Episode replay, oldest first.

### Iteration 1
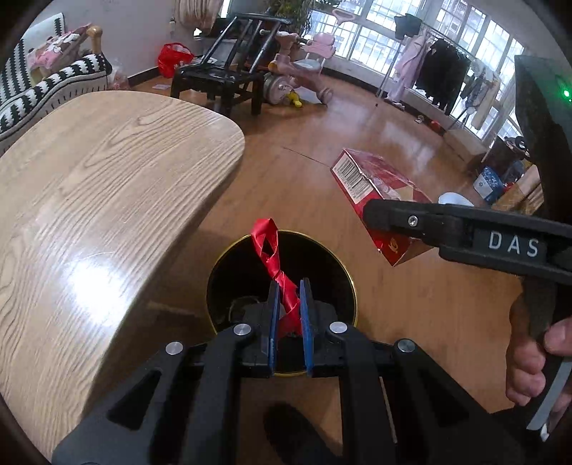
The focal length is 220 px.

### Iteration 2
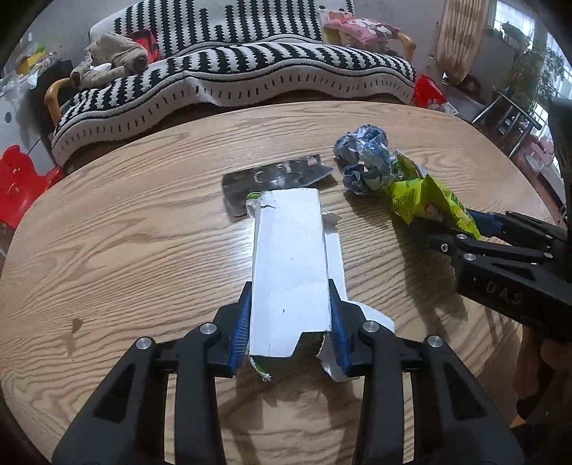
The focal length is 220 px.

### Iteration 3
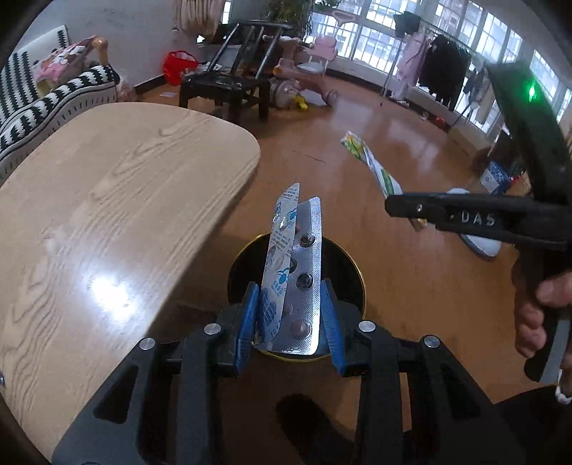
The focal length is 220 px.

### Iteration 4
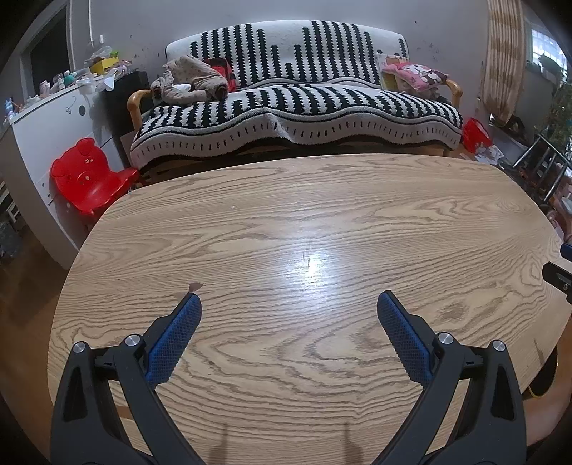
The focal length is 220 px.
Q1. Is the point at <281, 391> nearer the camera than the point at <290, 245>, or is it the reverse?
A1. The point at <281, 391> is the nearer one.

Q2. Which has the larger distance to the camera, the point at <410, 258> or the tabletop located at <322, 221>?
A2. It's the tabletop located at <322, 221>.

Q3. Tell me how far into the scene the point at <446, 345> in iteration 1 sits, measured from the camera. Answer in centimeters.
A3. Close to 57 centimetres.

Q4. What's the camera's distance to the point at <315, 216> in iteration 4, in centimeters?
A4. 32 centimetres from the camera.

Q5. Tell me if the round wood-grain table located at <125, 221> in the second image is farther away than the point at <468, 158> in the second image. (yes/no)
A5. No

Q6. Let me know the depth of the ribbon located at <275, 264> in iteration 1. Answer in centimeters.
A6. That's 13 centimetres.

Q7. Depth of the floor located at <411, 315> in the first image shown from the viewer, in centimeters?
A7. 62 centimetres or so.

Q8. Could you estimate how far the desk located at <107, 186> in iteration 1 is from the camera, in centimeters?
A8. About 14 centimetres from the camera.

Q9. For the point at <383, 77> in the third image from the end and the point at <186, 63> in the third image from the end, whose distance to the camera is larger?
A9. That would be the point at <383, 77> in the third image from the end.

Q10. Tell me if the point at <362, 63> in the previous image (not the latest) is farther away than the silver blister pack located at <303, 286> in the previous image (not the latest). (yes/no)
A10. Yes

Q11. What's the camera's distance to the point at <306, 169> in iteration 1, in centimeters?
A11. It's about 93 centimetres away.

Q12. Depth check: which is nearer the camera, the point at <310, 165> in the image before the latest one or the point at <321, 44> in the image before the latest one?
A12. I'd say the point at <310, 165> in the image before the latest one.

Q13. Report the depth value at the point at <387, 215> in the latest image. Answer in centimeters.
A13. Approximately 31 centimetres.

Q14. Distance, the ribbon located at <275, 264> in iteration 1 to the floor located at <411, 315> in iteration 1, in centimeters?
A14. Best guess: 71 centimetres.

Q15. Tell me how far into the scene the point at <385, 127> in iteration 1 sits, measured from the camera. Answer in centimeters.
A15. Looks like 160 centimetres.

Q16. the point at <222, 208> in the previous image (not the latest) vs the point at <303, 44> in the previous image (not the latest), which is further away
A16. The point at <303, 44> in the previous image (not the latest) is more distant.

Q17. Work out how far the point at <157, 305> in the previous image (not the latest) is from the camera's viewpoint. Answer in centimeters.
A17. It's roughly 12 centimetres from the lens.

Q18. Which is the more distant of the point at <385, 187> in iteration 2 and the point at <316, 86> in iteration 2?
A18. The more distant is the point at <316, 86> in iteration 2.

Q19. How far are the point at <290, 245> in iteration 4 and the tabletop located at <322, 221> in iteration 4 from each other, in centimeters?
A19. 6 centimetres

